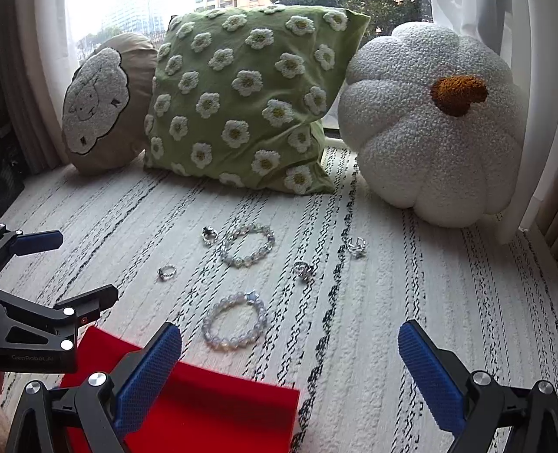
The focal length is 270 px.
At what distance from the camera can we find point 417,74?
292 millimetres

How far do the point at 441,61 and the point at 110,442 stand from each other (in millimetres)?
453

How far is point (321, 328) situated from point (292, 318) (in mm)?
33

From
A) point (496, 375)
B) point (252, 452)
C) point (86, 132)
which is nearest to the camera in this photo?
point (252, 452)

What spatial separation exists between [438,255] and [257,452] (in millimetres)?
328

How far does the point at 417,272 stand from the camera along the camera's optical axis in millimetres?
306

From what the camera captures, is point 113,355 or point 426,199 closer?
point 113,355

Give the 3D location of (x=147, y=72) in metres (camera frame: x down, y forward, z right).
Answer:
(-0.350, 0.476, -0.294)

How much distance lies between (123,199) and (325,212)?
0.380 meters

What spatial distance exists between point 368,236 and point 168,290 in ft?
0.899

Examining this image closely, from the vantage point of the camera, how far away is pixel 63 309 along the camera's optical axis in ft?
0.380

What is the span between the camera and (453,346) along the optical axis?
22.5 centimetres

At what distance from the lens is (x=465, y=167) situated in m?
0.282

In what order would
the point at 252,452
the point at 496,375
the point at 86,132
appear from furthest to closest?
the point at 86,132, the point at 496,375, the point at 252,452

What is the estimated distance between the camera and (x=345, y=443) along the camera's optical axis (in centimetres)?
16.8

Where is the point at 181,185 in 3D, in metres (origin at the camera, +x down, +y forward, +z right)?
(-0.080, 0.479, -0.185)

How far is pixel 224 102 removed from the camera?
1.290 feet

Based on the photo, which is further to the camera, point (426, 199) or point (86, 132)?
point (86, 132)

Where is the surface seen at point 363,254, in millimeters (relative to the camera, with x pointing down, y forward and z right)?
(35, 333, 109)

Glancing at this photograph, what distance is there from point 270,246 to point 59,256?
1.243 ft

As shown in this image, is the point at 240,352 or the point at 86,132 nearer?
the point at 240,352

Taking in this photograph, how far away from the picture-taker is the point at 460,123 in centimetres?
27.2

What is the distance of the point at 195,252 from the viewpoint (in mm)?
347
